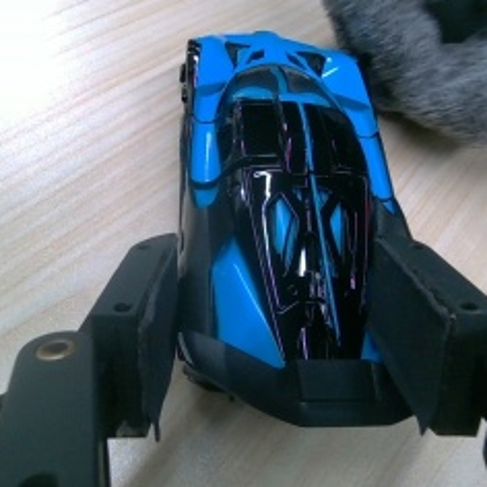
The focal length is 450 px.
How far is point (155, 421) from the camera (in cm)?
7.9
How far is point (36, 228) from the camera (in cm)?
13.9
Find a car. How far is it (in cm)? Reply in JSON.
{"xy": [285, 192], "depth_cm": 10.0}
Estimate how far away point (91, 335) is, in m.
0.070
